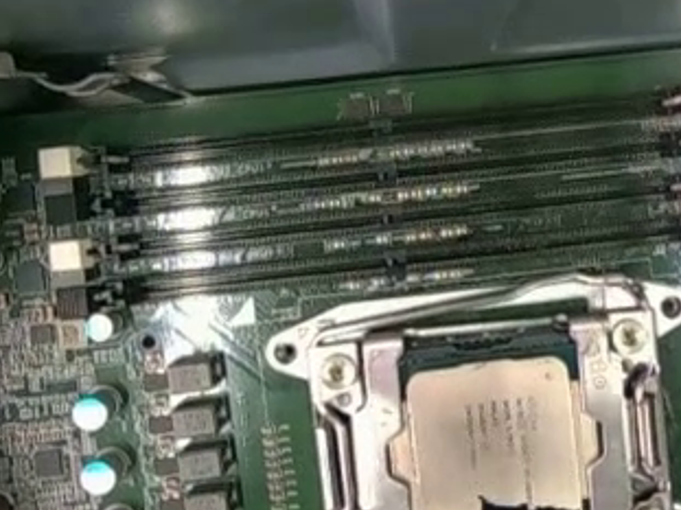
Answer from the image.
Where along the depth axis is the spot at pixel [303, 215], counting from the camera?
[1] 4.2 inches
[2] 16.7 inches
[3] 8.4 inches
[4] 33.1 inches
3

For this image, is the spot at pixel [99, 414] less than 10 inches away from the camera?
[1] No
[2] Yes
2

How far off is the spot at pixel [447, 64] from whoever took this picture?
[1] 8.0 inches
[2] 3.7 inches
1

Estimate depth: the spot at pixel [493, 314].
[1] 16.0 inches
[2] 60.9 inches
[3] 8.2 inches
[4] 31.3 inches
3

